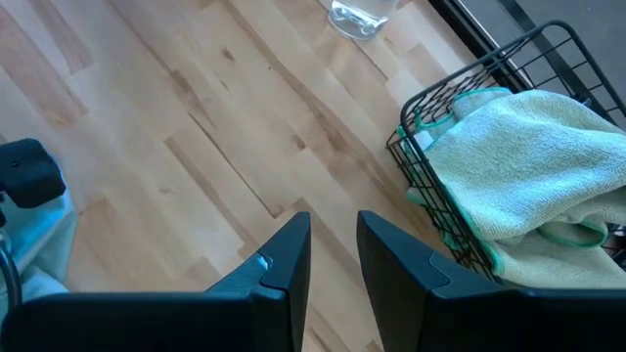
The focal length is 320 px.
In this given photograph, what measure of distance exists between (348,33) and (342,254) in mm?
289

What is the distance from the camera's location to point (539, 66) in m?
0.461

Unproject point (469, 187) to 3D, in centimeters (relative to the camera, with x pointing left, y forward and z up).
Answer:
(-15.4, 30.8, -1.3)

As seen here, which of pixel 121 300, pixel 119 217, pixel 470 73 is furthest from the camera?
pixel 470 73

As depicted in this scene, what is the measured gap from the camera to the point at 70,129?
36.7cm

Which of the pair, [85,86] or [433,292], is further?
[85,86]

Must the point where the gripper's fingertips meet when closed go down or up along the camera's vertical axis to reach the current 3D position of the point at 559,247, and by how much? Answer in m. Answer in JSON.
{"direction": "down", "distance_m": 0.053}

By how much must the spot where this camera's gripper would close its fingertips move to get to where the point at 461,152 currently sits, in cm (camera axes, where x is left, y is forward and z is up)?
(-14.3, 21.6, 4.0)

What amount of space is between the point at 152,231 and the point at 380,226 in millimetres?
341

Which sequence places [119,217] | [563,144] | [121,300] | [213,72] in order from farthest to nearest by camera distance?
[213,72]
[119,217]
[563,144]
[121,300]

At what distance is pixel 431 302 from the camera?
0.059 m

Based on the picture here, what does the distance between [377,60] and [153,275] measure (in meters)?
0.385

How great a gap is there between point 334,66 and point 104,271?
1.204 feet

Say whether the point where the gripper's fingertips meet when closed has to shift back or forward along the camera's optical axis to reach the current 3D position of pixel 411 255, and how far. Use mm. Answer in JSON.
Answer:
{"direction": "back", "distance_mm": 36}

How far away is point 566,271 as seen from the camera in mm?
271

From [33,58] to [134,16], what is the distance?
125mm

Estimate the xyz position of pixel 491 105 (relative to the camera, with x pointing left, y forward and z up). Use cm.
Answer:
(-19.1, 33.5, 7.3)

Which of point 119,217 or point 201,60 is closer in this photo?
point 119,217

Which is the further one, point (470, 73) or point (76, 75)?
point (470, 73)

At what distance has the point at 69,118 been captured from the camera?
1.208ft

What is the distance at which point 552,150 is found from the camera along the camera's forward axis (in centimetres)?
27.7

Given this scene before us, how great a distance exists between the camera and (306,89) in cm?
41.0

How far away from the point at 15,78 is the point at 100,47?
0.099m

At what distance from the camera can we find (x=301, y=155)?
39.7 centimetres

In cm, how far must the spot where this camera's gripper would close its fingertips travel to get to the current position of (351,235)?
29.1

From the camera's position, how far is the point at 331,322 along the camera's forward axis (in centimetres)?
37.5

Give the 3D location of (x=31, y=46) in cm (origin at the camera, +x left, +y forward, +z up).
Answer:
(33.4, 37.5, 15.1)
